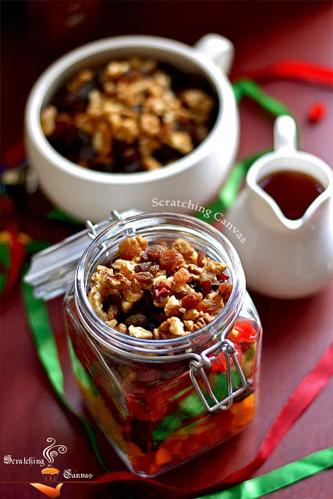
Q1. How far back from the lens is the green ribbon seen at [51, 356] (mm)?
A1. It's 624 mm away.

Q2. I wonder if the clip-top glass jar seen at [164, 373] is further away from the camera than the white ceramic bowl. Return a boolean.
A2. false

Q3. Tell me the distance from the viewpoint to the glass jar lid. (Unit: mm)
A3. The depth is 584 mm.

Q4. Which is the far one, pixel [94, 308] or pixel [306, 331]?
A4. Pixel [306, 331].

Q5. Which is the closer of the two, pixel [264, 366] or pixel [245, 128]?
A5. Pixel [264, 366] is in front.

Q6. What is the true 3D distance from the white ceramic bowl seen at [143, 184] to the glass jar lid seen at [65, 260] (mm)?
A6. Roughly 76 mm.

